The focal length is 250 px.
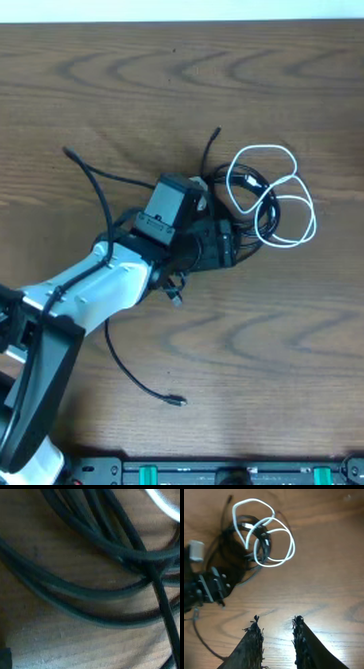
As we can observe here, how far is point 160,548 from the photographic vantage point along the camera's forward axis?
130 millimetres

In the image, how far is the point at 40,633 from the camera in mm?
106

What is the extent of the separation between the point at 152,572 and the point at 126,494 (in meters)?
0.039

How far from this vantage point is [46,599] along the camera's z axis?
0.340 ft

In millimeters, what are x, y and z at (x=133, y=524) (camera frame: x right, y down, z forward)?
(21, -27, 121)

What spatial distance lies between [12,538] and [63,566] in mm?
24

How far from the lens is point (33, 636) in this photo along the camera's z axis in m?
0.105

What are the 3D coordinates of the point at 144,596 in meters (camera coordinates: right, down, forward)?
(0.028, 0.009, 0.129)

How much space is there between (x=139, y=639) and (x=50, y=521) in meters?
0.074

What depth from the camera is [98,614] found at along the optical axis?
0.118m

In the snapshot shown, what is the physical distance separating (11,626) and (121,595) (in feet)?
0.167

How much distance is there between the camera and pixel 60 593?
10.8 cm

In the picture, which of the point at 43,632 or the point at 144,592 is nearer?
the point at 43,632

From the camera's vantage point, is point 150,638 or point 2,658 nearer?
point 2,658

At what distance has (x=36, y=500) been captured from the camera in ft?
0.326

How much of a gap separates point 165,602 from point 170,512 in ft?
0.155

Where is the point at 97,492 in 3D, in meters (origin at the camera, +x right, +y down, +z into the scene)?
(0.003, -0.038, 0.110)

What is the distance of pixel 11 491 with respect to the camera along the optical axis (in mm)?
95

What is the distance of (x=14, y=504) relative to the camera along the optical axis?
0.096 m

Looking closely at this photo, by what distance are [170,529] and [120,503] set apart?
3.3cm

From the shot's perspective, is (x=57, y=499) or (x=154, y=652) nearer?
(x=57, y=499)
